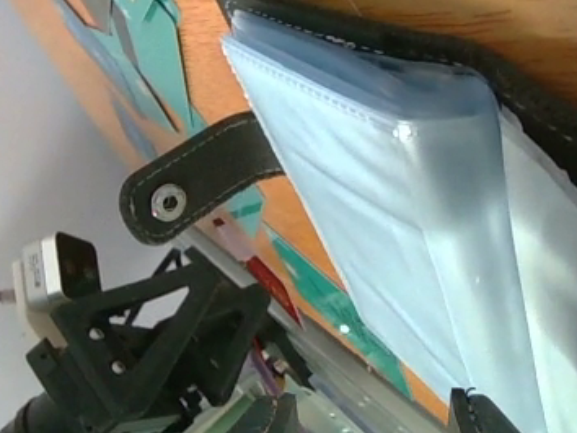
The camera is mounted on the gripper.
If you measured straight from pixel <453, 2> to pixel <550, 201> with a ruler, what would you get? ~2.9 cm
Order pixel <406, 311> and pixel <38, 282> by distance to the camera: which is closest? Closer: pixel <406, 311>
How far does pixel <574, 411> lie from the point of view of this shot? That's 10.1 cm.
